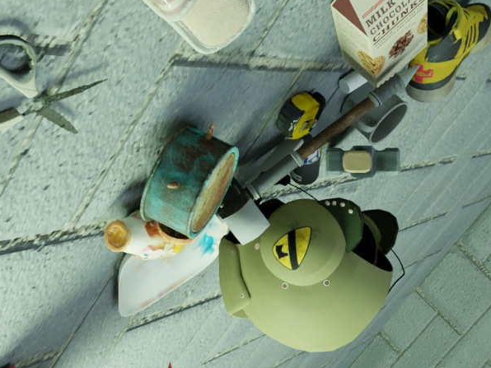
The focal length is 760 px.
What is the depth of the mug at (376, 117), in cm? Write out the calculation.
Endpoints: (352, 91), (394, 130)
Actual span ≈ 8.7 cm
Span in the image = √((394 - 352)² + (130 - 91)²) = 57 px
Distance from the camera = focal length × actual span / span in the image = 760 × 8.7 / 57 = 116.0 cm
